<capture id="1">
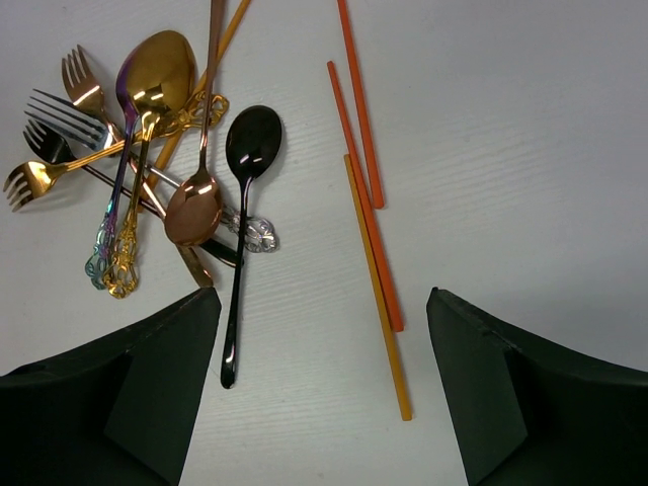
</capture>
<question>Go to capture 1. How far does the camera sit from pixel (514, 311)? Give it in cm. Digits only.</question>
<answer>25.8</answer>
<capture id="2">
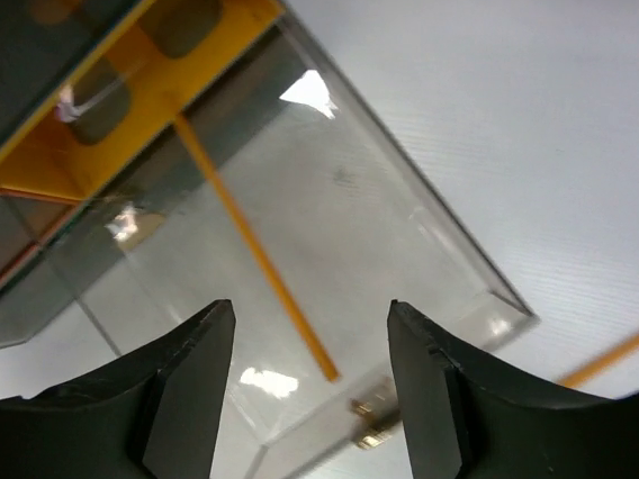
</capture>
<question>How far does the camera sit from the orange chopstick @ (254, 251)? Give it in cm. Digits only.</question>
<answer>33.2</answer>
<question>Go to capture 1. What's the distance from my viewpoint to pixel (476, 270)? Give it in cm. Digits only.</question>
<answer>26.0</answer>
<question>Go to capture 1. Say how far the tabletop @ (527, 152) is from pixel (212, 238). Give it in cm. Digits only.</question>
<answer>22.0</answer>
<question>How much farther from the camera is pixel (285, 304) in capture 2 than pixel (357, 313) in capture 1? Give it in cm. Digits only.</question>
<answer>4.8</answer>
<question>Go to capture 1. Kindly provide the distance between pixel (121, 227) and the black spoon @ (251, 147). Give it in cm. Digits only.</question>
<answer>12.3</answer>
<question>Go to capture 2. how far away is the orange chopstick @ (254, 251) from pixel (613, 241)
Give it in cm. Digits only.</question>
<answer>24.0</answer>
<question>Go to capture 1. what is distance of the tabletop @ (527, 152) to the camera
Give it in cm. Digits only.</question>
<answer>24.8</answer>
